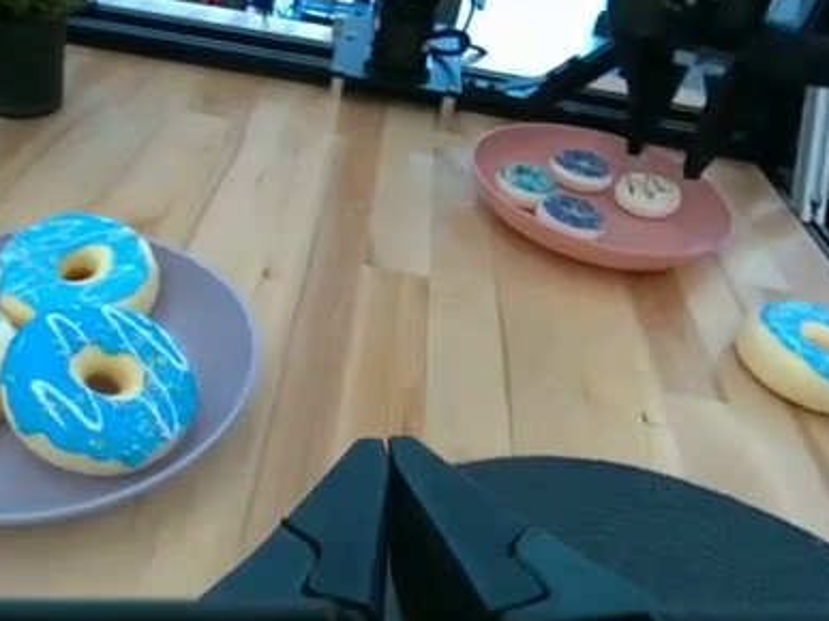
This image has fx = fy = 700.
1. Which is it for the white donut at x=645, y=191 to reach the small blue donut at x=101, y=433: farther from the camera, or closer to it?
closer
2. which way does the white donut at x=645, y=191 need to move to get to the small blue donut at x=101, y=433? left or right?
left
3. Fingers open to 140mm. Is the small blue donut at x=101, y=433 too wide for them?
nope
4. To head to the white donut at x=645, y=191, should the small blue donut at x=101, y=433 move down or up in the image?
up
